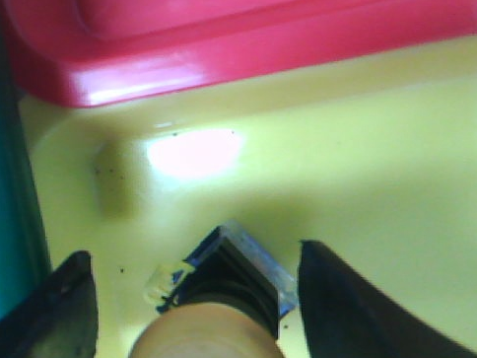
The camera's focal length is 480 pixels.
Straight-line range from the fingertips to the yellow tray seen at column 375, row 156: 0.088 metres.
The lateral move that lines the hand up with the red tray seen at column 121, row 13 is 0.030 metres left.
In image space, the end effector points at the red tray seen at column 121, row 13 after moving up.
